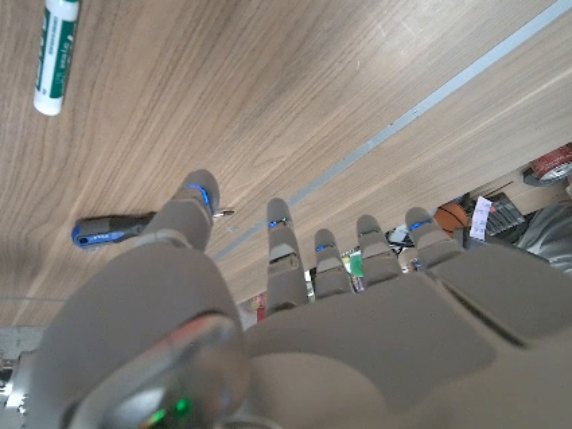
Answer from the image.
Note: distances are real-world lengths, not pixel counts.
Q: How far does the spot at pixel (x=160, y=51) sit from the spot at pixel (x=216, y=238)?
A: 32.0 cm
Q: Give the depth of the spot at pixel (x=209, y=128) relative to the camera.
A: 29.6 cm
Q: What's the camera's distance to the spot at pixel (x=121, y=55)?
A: 21.8 cm
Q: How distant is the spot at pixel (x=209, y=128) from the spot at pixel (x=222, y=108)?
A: 2.8 cm
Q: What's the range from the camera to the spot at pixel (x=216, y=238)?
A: 50.2 cm
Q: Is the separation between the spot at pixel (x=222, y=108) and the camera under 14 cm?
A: No
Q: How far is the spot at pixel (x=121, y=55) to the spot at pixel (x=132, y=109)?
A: 4.9 cm
